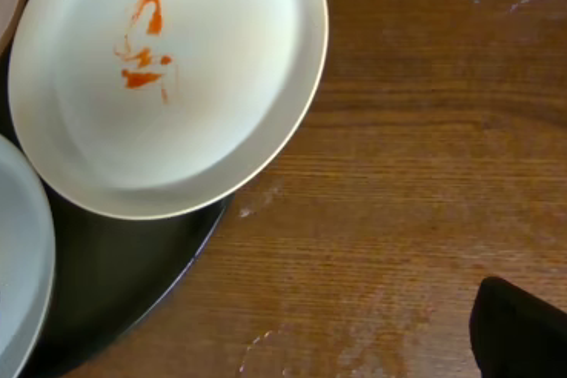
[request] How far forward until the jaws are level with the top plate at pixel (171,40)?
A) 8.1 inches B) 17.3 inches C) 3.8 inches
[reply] A
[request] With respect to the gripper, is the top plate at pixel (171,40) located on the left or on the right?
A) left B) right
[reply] A
